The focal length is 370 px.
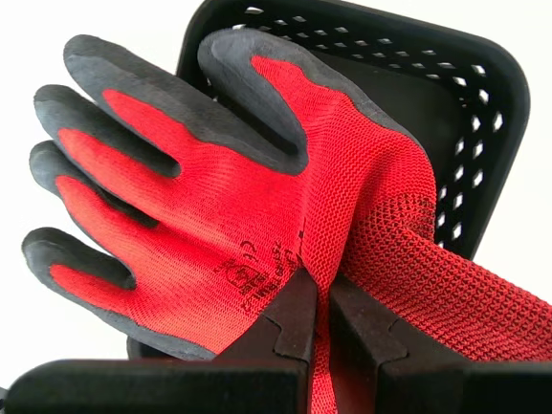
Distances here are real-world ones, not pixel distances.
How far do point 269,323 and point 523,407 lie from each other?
0.142 ft

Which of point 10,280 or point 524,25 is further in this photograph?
point 10,280

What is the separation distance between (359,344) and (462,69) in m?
0.135

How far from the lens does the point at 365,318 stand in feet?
0.234

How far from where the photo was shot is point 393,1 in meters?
0.188

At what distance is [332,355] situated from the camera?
0.277 ft

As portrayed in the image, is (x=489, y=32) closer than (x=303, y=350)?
No

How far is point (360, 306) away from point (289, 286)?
19mm

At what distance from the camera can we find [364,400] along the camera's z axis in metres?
0.064

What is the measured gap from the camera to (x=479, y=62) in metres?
0.137

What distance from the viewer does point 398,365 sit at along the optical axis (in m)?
0.054

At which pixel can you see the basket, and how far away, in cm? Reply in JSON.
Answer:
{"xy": [472, 91], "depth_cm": 16.3}

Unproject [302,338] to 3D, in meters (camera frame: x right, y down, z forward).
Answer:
(0.005, 0.023, 0.063)

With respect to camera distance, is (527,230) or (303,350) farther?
(527,230)

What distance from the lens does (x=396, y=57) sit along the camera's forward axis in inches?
6.64

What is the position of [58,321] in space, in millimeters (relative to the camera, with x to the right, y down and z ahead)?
(-155, 82, 264)

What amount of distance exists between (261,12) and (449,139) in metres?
0.111

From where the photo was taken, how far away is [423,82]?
187 mm
